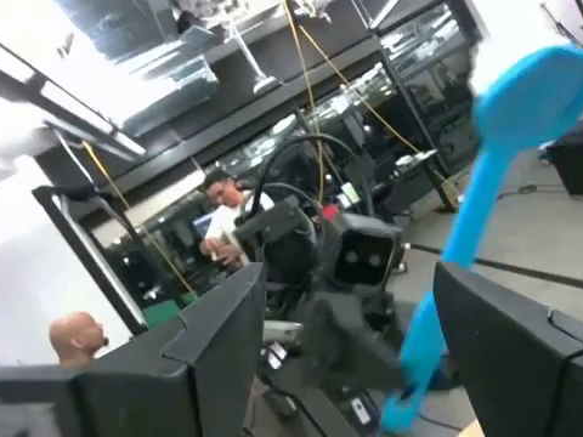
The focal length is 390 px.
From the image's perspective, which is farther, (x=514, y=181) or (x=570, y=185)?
(x=514, y=181)

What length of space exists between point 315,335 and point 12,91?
6.850ft

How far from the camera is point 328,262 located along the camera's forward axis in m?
0.288

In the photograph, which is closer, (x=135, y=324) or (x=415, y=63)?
(x=135, y=324)

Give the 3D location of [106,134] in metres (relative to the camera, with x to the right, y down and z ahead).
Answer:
(-1.314, -0.604, 2.906)

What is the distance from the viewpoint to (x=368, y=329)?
0.224 meters

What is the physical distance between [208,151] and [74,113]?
2648mm

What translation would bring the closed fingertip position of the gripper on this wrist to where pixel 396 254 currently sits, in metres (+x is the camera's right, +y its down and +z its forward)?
(0.059, 0.009, 0.178)

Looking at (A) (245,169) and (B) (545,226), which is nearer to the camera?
(B) (545,226)

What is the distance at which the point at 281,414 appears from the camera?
8.652 feet

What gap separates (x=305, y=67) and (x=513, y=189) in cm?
280.9

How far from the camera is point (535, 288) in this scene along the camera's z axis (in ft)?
7.845

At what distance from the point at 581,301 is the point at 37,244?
4224 millimetres

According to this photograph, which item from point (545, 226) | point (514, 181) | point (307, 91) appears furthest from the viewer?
point (307, 91)

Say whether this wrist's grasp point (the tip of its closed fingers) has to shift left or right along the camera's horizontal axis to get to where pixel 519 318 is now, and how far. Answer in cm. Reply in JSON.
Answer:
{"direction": "right", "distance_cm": 2.3}

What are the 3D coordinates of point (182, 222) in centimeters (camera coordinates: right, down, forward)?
(-127.5, 4.8, 479.4)

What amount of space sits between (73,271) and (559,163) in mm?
4277

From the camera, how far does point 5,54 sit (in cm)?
162.9

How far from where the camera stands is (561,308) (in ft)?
6.875

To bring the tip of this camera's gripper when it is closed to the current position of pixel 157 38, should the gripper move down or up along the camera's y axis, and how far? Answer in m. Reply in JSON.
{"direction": "up", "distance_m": 1.164}

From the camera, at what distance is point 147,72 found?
11.255 feet

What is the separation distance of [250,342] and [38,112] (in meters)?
2.462

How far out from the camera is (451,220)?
4296 millimetres

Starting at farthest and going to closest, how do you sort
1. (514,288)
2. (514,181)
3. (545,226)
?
(514,181) → (545,226) → (514,288)

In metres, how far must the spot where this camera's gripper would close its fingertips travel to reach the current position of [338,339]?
0.139

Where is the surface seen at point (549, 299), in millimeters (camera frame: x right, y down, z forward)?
(1533, 480, 2225)

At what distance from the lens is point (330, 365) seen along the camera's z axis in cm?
23.7
